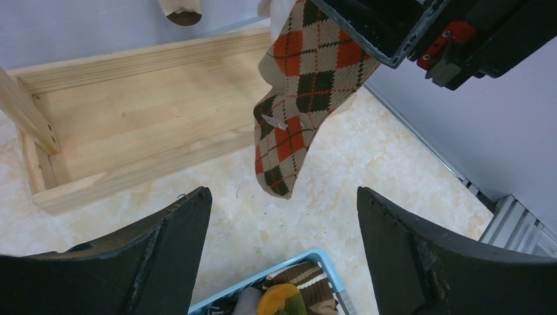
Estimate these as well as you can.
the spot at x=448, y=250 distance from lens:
69 mm
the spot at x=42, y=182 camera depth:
369 mm
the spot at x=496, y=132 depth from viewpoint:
602 mm
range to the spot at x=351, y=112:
646 mm
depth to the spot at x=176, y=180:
467 mm
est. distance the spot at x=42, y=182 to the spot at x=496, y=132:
815 mm
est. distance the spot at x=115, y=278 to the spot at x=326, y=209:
469 mm
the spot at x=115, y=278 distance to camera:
66 mm
